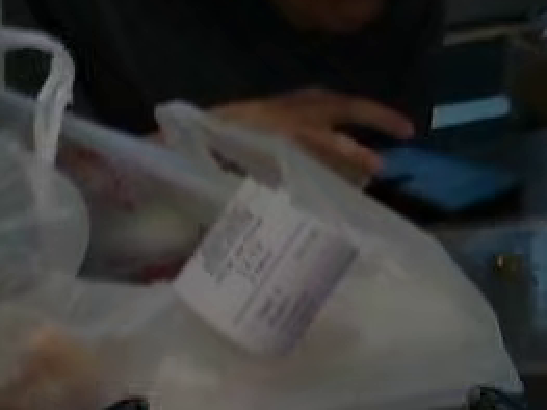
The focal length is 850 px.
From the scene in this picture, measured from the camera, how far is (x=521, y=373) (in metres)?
0.40

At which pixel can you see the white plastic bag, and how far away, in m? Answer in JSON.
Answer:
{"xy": [169, 315], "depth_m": 0.323}

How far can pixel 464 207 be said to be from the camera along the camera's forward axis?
559 mm

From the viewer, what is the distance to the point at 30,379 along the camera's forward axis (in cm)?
30.8

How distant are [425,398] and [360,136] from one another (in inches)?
13.05

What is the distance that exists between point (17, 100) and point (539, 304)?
0.936 feet

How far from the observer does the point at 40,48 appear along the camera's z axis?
41.4 cm

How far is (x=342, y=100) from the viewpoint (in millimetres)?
639

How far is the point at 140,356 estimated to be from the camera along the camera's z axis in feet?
1.05

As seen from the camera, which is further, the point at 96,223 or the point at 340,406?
the point at 96,223

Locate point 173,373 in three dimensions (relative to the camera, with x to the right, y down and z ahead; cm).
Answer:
(-3.9, 6.5, 32.1)

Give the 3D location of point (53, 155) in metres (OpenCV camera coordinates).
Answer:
(-0.103, -0.023, 0.397)

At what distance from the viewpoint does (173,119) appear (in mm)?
443

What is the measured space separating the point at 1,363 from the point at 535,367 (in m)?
0.24

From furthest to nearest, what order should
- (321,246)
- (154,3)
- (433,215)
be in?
(154,3) > (433,215) > (321,246)

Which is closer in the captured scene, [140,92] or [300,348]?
[300,348]

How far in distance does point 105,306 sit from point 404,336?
0.401ft

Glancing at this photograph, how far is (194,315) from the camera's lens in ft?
1.05
